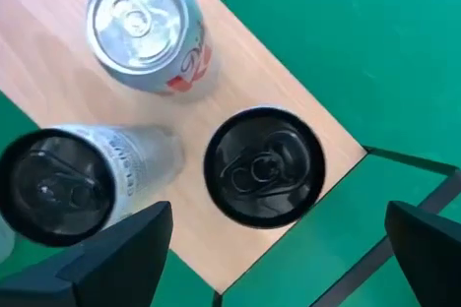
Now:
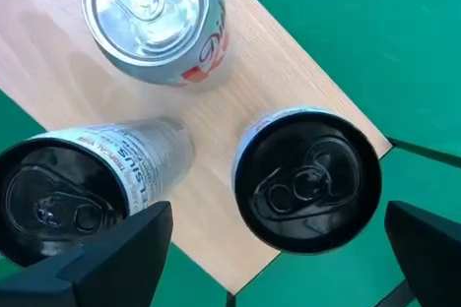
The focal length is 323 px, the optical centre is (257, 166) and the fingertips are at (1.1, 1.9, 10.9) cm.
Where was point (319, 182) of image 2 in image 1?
[274, 167]
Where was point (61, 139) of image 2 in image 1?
[63, 130]
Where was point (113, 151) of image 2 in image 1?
[105, 141]
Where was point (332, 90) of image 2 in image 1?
[309, 101]
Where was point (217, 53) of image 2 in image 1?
[198, 66]
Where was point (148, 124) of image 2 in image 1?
[140, 128]
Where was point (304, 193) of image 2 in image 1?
[261, 175]
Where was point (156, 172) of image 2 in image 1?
[142, 164]
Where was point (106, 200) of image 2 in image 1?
[97, 180]
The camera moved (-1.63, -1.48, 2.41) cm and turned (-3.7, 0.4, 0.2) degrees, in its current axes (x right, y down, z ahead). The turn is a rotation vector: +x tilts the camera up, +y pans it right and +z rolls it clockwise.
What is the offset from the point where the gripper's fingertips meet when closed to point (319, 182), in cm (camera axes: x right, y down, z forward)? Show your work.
Same point in image 1: (274, 167)
Lens distortion: small
Without the rotation = (274, 167) rotated by (3.7, -0.4, -0.2) degrees = (272, 146)
Parallax in x = 272 - 319 = -47 px
Pixels from centre = 272 - 257 = 15 px
Depth = (focal length * move right - pixels from centre * move ahead) / parallax = (323 * (-1.63) - 15 * 2.41) / (-47) = (-526.49 - 36.15) / (-47) = -562.64 / (-47) = 12.0 cm
Right of the camera = (x - centre x) * depth / focal length = (319 - 257) * 12.0 / 323 = 2.3 cm
Down from the camera = (y - centre y) * depth / focal length = (182 - 166) * 12.0 / 323 = 0.6 cm
Offset = (right, down, depth) - fingertips = (2.3, 0.6, 12.0) - (1.1, 1.9, 10.9) = (1.2, -1.3, 1.1) cm
Between the fingers? maybe
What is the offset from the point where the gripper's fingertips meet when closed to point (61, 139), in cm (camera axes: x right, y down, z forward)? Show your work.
Same point in image 1: (63, 130)
Lens distortion: small
Without the rotation = (63, 130) rotated by (3.7, -0.4, -0.2) degrees = (58, 109)
Parallax in y = 109 - 139 = -30 px
Pixels from centre = 109 - 166 = -57 px
Depth = (focal length * move down - pixels from centre * move ahead) / parallax = (323 * (-1.48) - (-57) * 2.41) / (-30) = (-478.04 - (-137.37)) / (-30) = -340.67 / (-30) = 11.4 cm
Right of the camera = (x - centre x) * depth / focal length = (61 - 257) * 11.4 / 323 = -6.9 cm
Down from the camera = (y - centre y) * depth / focal length = (139 - 166) * 11.4 / 323 = -1.0 cm
Offset = (right, down, depth) - fingertips = (-6.9, -1.0, 11.4) - (1.1, 1.9, 10.9) = (-8.0, -2.9, 0.5) cm
Between the fingers? no
